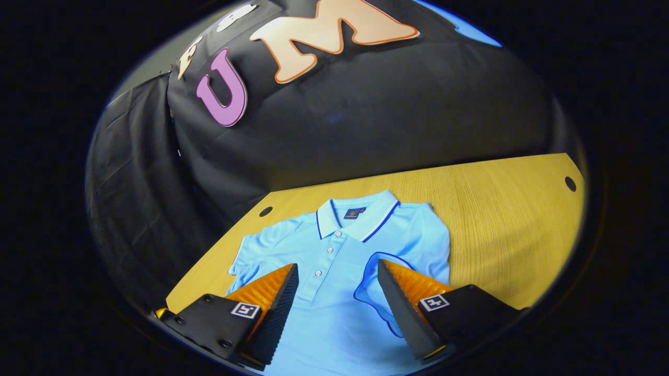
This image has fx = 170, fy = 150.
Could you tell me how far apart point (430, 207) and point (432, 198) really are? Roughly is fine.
66 mm

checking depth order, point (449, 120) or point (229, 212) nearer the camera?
point (449, 120)

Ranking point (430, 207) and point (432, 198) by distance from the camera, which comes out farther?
point (432, 198)

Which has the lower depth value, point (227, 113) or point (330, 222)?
point (330, 222)

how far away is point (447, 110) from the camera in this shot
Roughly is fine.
249 mm

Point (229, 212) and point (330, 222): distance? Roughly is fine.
745 mm

